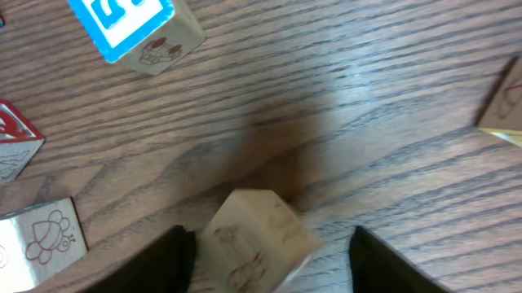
**Where is the small white letter cube at x=42, y=242 left-right relative to the gripper fingers, and how far, in m?**
left 0.096 m

**Find the depth of the small white letter cube at x=42, y=242. (Unit: m)**
0.116 m

